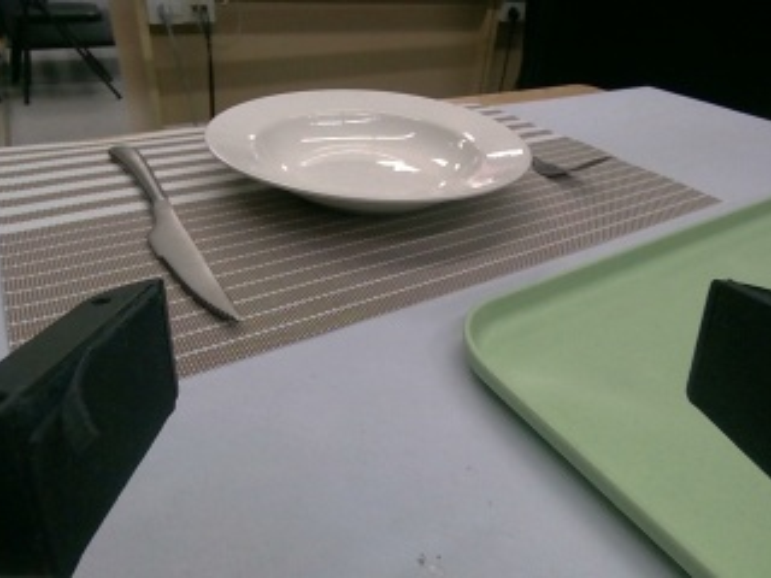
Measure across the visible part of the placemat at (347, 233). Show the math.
Actual size ≈ 46.3 cm
Endpoints: (2, 271), (706, 195)
Size in pixels = √((706 − 2)² + (271 − 195)²) = 708 px
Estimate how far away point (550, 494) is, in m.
0.171
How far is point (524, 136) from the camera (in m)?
0.484
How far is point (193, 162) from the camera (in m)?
0.380
